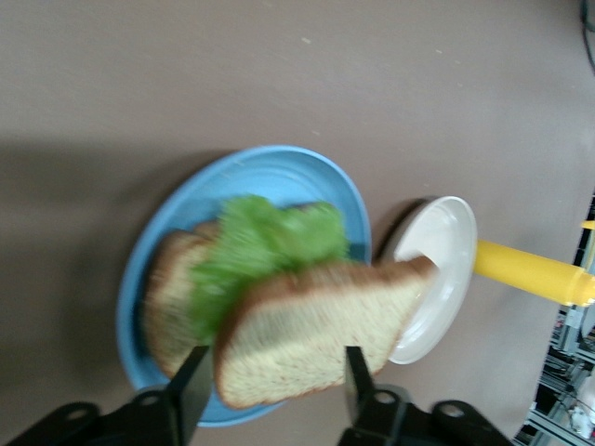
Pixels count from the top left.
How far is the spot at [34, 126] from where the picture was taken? The depth is 16.3 cm.
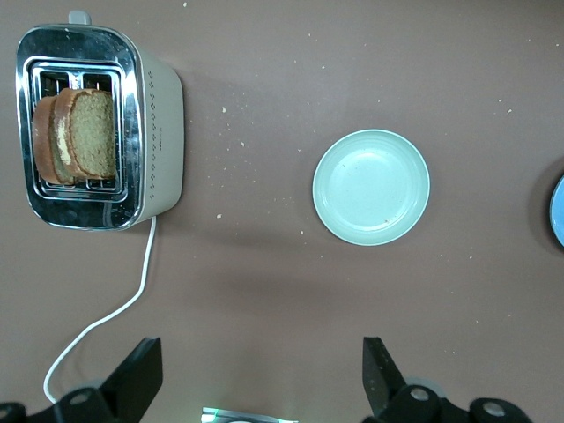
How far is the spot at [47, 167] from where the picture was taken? The depth is 38.3 cm.
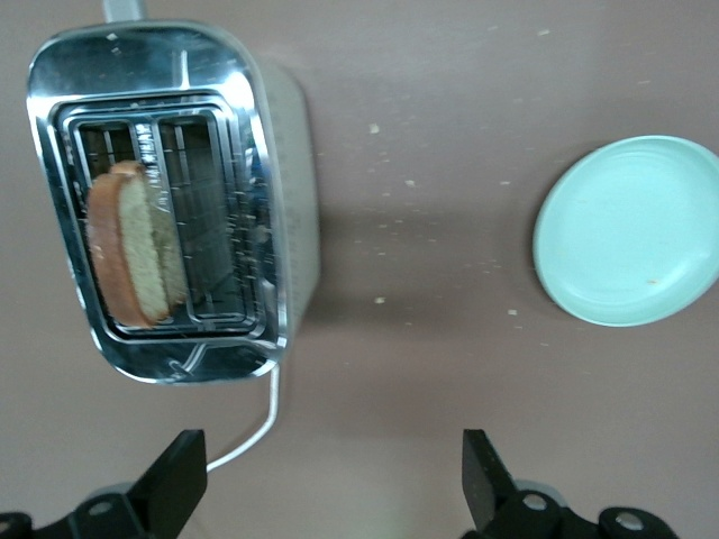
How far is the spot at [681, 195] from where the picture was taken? The depth is 43.9 cm.
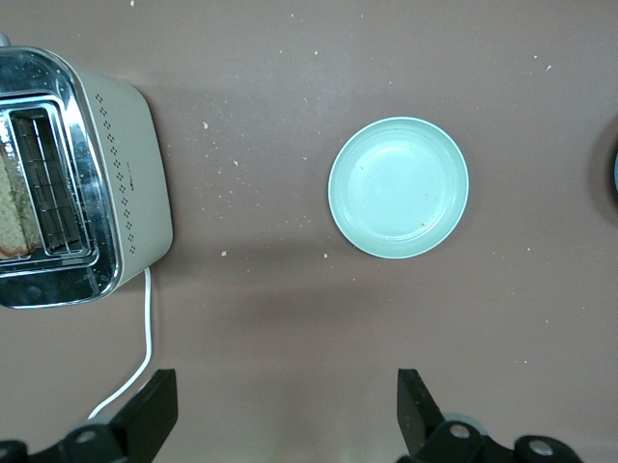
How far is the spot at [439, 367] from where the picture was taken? The depth is 60.7 cm.
